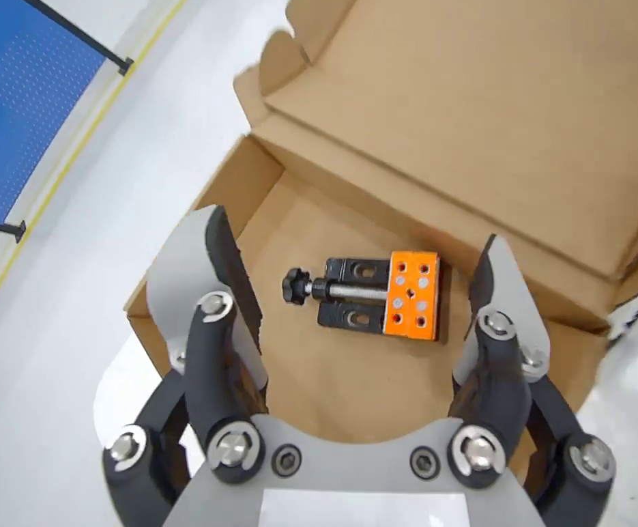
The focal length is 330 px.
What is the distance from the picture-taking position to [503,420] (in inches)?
2.62

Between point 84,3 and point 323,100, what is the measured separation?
2598 millimetres

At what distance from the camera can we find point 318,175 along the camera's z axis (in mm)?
282

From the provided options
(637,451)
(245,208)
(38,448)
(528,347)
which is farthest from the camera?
(38,448)

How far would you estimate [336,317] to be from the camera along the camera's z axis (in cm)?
27.1

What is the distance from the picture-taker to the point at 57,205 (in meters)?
2.154

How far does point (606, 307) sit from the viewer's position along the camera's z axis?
5.83 inches

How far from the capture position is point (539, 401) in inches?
3.00

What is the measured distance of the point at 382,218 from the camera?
0.264 metres

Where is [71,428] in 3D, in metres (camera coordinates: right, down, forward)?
(-1.142, 0.761, 1.614)

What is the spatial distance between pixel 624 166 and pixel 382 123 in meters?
0.162

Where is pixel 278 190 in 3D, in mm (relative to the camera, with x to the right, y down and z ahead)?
(-43, -79, 354)

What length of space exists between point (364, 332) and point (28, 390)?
2.355 meters

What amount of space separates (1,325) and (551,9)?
3016 millimetres

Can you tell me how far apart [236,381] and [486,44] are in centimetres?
28.2

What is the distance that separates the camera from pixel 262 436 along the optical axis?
70 mm

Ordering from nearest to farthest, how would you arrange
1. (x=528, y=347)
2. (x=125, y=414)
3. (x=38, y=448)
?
(x=528, y=347), (x=125, y=414), (x=38, y=448)

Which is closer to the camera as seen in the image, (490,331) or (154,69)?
(490,331)

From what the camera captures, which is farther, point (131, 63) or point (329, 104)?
point (131, 63)

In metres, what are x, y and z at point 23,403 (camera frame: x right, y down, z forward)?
(-1.592, 0.756, 1.859)

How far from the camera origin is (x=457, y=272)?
0.815 ft

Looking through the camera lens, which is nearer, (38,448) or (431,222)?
(431,222)
